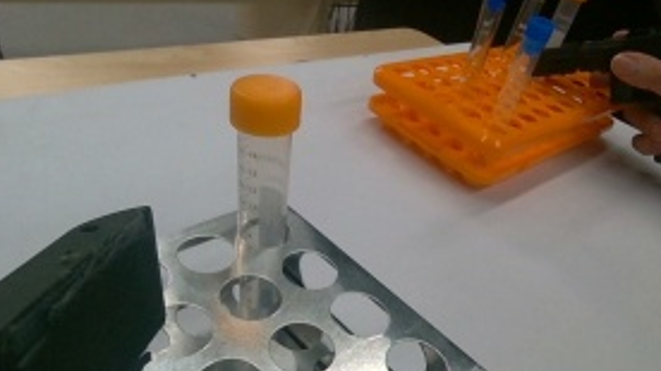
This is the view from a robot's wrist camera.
### Planning a pinch grasp on the orange cap at <264, 94>: how wide is it (metres)? Answer in JSON.
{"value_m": 0.020}

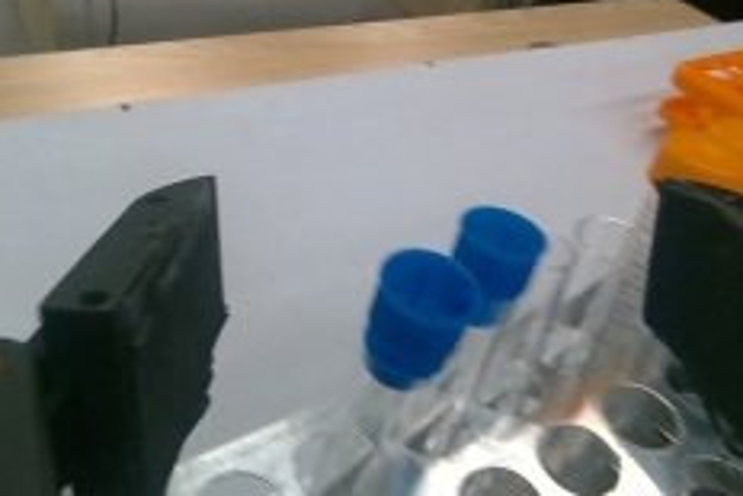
### Planning a pinch grasp on the blue cap at <427, 296>: how wide is it (metres)? Answer in JSON.
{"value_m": 0.014}

